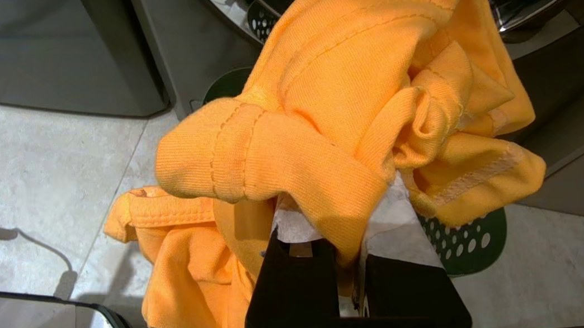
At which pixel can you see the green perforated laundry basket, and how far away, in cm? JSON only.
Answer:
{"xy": [464, 239], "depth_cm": 50.5}

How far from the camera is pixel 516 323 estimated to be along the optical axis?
2.215 ft

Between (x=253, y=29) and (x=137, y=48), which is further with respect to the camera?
(x=137, y=48)

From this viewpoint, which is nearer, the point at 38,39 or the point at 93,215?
the point at 38,39

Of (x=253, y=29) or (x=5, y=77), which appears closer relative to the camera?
(x=253, y=29)

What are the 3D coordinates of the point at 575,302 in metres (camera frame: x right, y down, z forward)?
(0.555, 0.272, 0.696)

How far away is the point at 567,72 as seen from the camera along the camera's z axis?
1.576 ft

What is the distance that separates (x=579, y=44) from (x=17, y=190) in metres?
0.972

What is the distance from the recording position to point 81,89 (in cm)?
73.6

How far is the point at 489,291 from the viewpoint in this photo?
69.8cm

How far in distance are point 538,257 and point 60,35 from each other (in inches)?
38.57

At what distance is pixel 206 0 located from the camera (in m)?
0.463

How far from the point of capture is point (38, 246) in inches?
27.40

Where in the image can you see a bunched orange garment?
(348, 89)

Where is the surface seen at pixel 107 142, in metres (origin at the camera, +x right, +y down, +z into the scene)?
(-0.400, -0.048, 0.802)

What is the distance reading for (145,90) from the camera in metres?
0.747

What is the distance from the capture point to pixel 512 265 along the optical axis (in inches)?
28.37

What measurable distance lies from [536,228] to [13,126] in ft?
3.757

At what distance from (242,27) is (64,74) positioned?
418 millimetres
